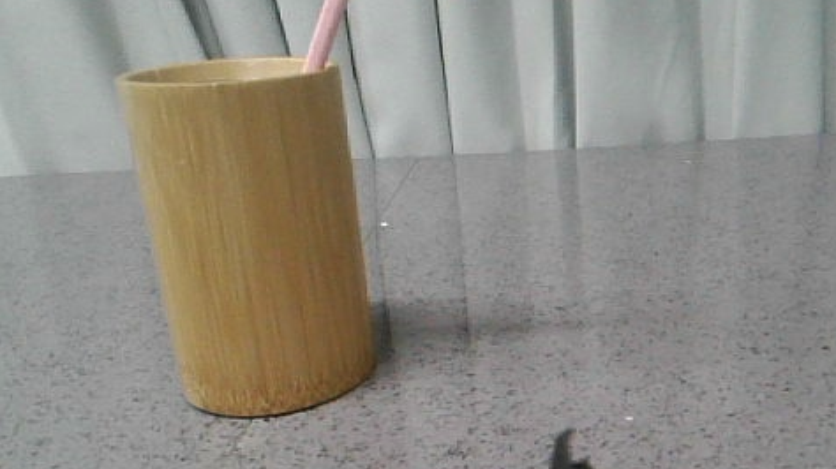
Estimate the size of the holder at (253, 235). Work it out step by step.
Real size ≈ 15.1 cm
Edge pixels: (224, 60), (283, 413)
Size in the image = √((283 - 224)² + (413 - 60)²) = 358 px
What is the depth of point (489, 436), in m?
0.322
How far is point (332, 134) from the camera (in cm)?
33.1
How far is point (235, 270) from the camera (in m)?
0.322
